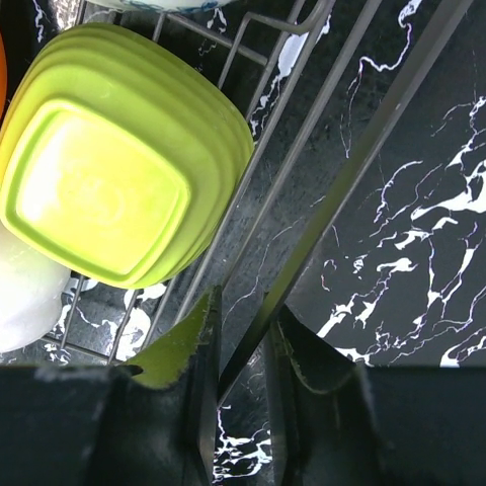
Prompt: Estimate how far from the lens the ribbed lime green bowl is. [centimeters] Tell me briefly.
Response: 13.3 centimetres or so.

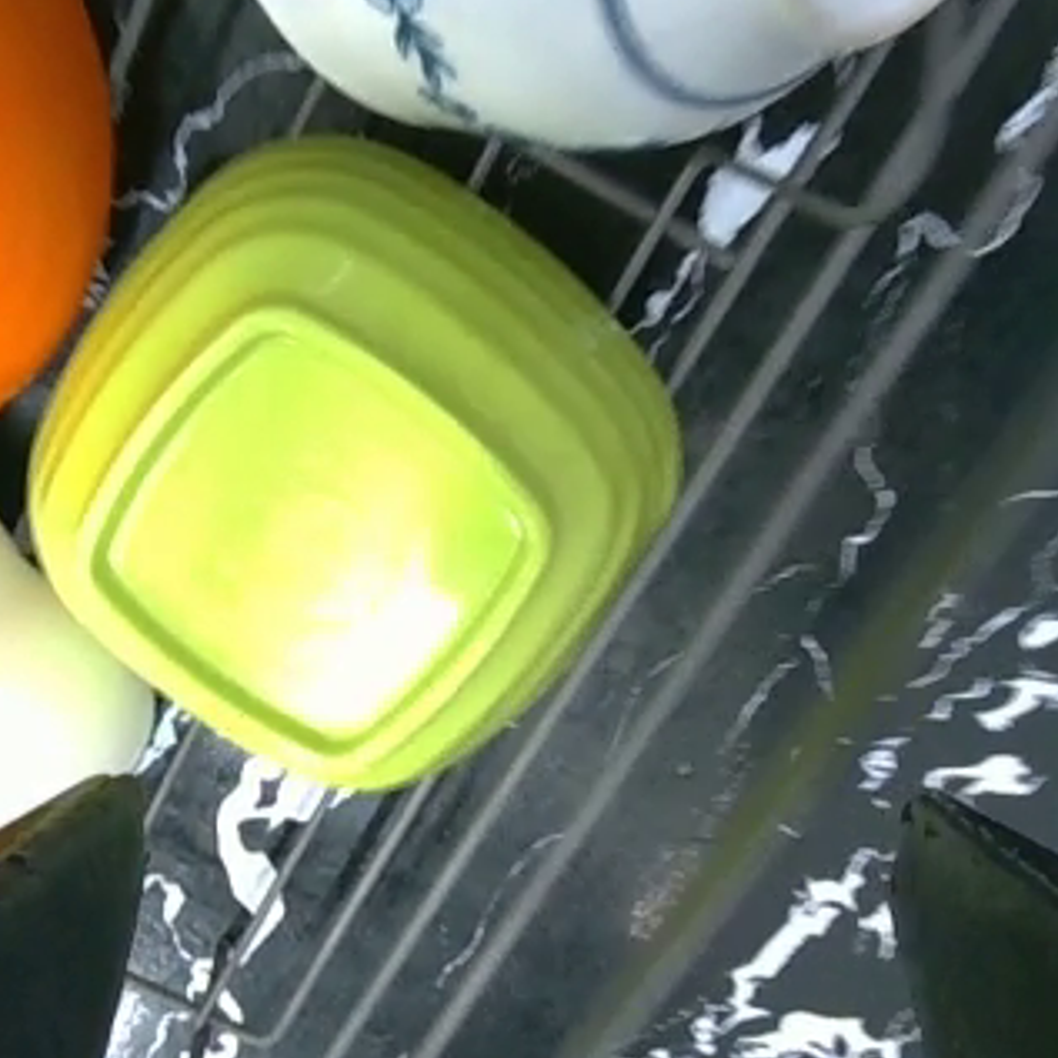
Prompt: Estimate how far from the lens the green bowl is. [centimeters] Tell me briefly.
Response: 18.7 centimetres or so.

